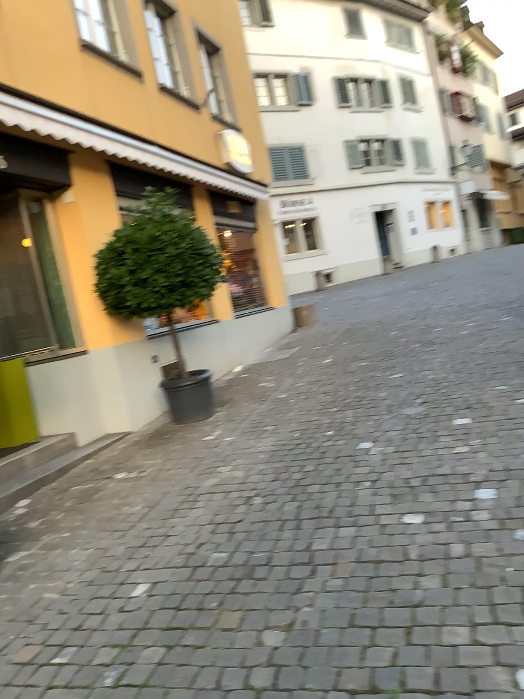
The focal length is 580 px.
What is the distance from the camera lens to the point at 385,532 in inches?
110

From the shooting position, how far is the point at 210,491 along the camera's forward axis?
3844 mm

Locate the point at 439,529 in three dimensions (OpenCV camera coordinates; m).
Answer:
(0.83, 0.87, 2.72)

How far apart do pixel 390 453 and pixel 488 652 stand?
198cm

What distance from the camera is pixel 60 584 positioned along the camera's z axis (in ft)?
9.74

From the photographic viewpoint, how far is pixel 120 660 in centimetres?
225

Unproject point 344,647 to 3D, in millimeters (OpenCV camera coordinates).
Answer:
(295, 1080, 2066)

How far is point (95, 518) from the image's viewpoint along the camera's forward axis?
3.74 m

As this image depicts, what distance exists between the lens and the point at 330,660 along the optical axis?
2.02m

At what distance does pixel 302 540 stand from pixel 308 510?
1.14 ft

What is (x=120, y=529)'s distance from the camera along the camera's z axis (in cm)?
350

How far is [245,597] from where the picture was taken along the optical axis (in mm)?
2492

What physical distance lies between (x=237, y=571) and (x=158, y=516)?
1.01 metres

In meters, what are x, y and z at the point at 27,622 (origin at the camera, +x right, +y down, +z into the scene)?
(-1.07, 1.29, 2.68)

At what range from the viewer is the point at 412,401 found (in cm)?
492
